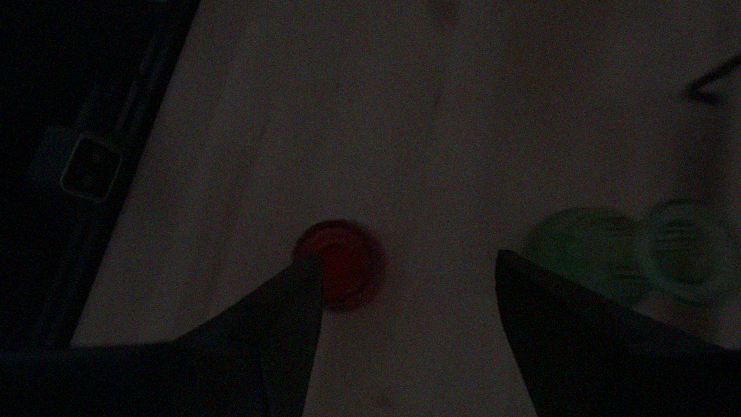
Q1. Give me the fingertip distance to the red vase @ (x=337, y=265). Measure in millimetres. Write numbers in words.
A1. ninety-seven millimetres

